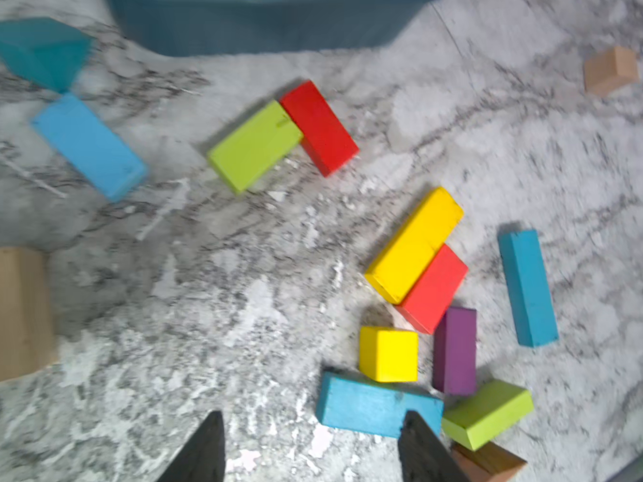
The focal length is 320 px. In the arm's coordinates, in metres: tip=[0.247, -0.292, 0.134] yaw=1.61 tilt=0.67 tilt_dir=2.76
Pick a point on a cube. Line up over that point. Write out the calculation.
Cube: pixel (388, 353)
Where the gripper would land: (251, 351)
Error right in the image: about 0.082 m
Error up in the image: about -0.001 m
Image right, in the arm's axes = (cos(yaw), sin(yaw)) = (cos(1.61), sin(1.61)) = (-0.039, 0.999)
Image up, in the arm's axes = (-sin(yaw), cos(yaw)) = (-0.999, -0.039)
Move = error right * image right + error up * image up = 0.082 * (-0.039, 0.999) + (-0.001) * (-0.999, -0.039) = (-0.002, 0.082) m
Goal = tip + move = (0.247, -0.292) + (-0.002, 0.082) = (0.245, -0.210) m
Distance to move = sqrt((-0.002)^2 + 0.082^2) = 0.082 m
Lined up before moving (within 0.02 m)? 0.082 >= 0.02, so no
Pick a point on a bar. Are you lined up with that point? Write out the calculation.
Bar: pixel (414, 243)
Where the gripper would land: (251, 351)
Error right in the image: about 0.113 m
Error up in the image: about 0.066 m
Image right, in the arm's axes = (cos(yaw), sin(yaw)) = (cos(1.61), sin(1.61)) = (-0.039, 0.999)
Image up, in the arm's axes = (-sin(yaw), cos(yaw)) = (-0.999, -0.039)
Move = error right * image right + error up * image up = 0.113 * (-0.039, 0.999) + 0.066 * (-0.999, -0.039) = (-0.070, 0.110) m
Goal = tip + move = (0.247, -0.292) + (-0.070, 0.110) = (0.177, -0.182) m
Distance to move = sqrt((-0.070)^2 + 0.110^2) = 0.130 m
Lined up (within 0.02 m)? 0.130 >= 0.02, so no
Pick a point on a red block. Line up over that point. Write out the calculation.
Red block: pixel (431, 288)
Where the gripper would land: (251, 351)
Error right in the image: about 0.126 m
Error up in the image: about 0.036 m
Image right, in the arm's axes = (cos(yaw), sin(yaw)) = (cos(1.61), sin(1.61)) = (-0.039, 0.999)
Image up, in the arm's axes = (-sin(yaw), cos(yaw)) = (-0.999, -0.039)
Move = error right * image right + error up * image up = 0.126 * (-0.039, 0.999) + 0.036 * (-0.999, -0.039) = (-0.041, 0.124) m
Goal = tip + move = (0.247, -0.292) + (-0.041, 0.124) = (0.206, -0.168) m
Distance to move = sqrt((-0.041)^2 + 0.124^2) = 0.131 m
Lined up before moving (within 0.02 m)? 0.131 >= 0.02, so no
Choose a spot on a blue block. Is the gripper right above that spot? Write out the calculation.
Blue block: pixel (379, 407)
Where the gripper would land: (251, 351)
Error right in the image: about 0.082 m
Error up in the image: about -0.036 m
Image right, in the arm's axes = (cos(yaw), sin(yaw)) = (cos(1.61), sin(1.61)) = (-0.039, 0.999)
Image up, in the arm's axes = (-sin(yaw), cos(yaw)) = (-0.999, -0.039)
Move = error right * image right + error up * image up = 0.082 * (-0.039, 0.999) + (-0.036) * (-0.999, -0.039) = (0.033, 0.083) m
Goal = tip + move = (0.247, -0.292) + (0.033, 0.083) = (0.280, -0.209) m
Distance to move = sqrt(0.033^2 + 0.083^2) = 0.089 m
Lined up (within 0.02 m)? 0.089 >= 0.02, so no
